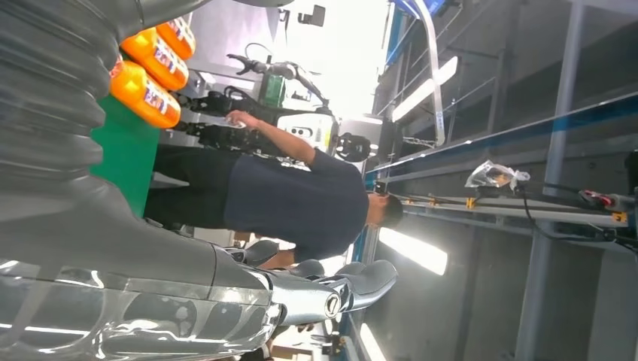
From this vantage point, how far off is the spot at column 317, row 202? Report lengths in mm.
About 866 mm.

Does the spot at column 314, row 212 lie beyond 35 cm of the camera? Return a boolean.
True

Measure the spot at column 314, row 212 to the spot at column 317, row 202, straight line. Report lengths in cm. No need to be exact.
About 3 cm.

